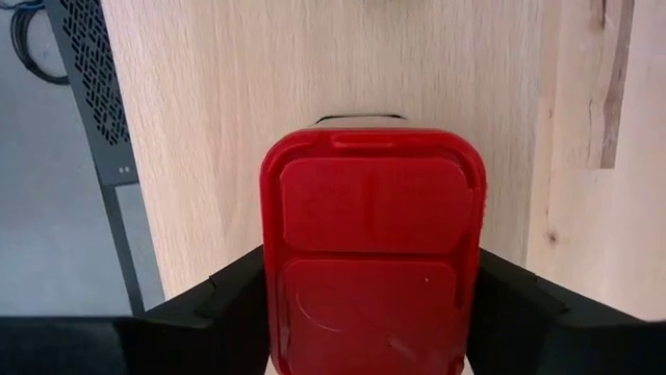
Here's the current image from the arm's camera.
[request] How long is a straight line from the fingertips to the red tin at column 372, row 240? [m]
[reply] 0.038 m
